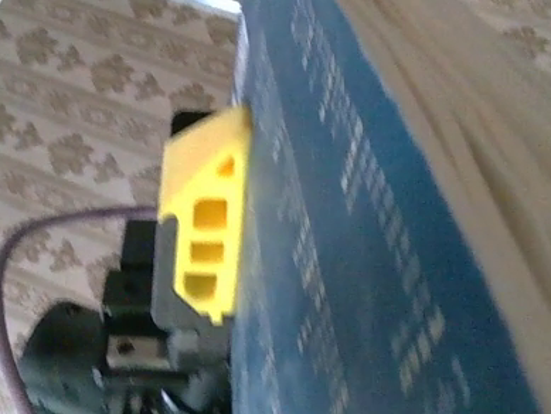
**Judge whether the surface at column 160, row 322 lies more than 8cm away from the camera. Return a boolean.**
true

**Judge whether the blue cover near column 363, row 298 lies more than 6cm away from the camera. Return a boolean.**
true

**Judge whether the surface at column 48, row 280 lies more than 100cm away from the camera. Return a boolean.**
false

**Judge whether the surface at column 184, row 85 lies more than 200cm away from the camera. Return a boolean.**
false

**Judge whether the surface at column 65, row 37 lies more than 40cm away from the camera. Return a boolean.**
true

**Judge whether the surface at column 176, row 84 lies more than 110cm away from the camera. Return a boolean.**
false

